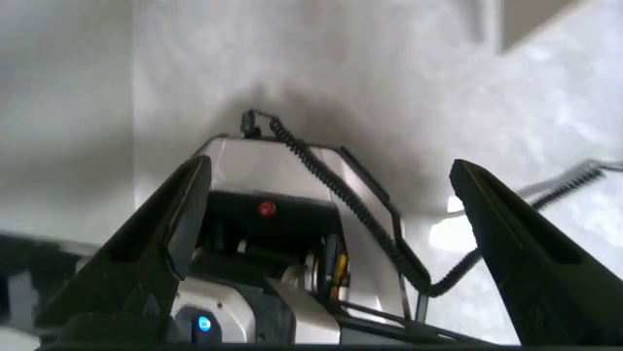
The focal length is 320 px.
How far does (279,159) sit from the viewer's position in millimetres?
619

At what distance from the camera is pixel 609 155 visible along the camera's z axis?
2.010 ft

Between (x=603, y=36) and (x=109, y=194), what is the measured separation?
1.135 meters

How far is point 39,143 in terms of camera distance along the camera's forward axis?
0.651 metres

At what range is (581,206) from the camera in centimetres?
64.0

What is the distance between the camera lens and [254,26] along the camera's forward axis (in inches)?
30.41

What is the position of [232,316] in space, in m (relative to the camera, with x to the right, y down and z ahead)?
(-0.110, 0.196, 0.443)

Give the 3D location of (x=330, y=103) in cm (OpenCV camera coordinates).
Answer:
(4.7, -17.0, 75.9)

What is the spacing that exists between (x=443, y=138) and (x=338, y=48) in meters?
0.312

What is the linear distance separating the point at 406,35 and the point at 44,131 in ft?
2.573

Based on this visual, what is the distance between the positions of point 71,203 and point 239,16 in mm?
597

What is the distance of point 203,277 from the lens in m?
0.490

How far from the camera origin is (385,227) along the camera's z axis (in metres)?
0.596

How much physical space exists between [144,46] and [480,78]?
0.849m

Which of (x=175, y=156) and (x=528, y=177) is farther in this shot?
(x=175, y=156)

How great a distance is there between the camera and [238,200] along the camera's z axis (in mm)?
670

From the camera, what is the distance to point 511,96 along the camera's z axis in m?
0.639

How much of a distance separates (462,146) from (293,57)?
1.437 ft

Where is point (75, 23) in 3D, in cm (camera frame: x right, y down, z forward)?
(-50.3, -32.4, 67.6)

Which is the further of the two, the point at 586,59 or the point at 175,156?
the point at 175,156

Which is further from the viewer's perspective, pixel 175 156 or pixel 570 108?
pixel 175 156
